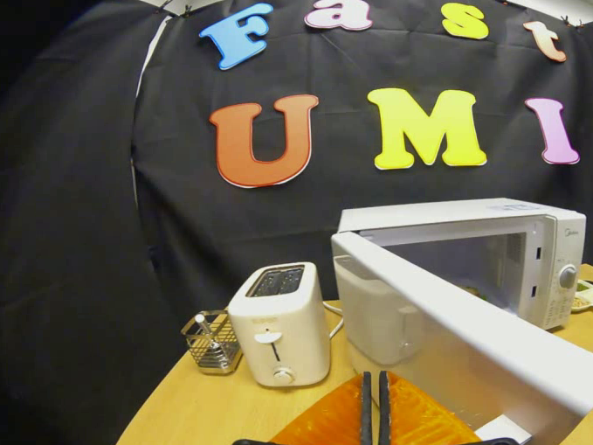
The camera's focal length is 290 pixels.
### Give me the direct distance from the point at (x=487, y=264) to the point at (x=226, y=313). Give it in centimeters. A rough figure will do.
~49cm

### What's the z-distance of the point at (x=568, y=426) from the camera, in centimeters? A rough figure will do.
Its depth is about 3cm.

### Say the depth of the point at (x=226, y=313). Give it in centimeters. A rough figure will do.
45cm or so.

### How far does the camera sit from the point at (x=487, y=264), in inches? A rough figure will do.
17in from the camera.

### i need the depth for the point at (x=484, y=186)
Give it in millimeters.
Approximately 651mm.

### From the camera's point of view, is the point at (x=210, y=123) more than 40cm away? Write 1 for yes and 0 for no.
1

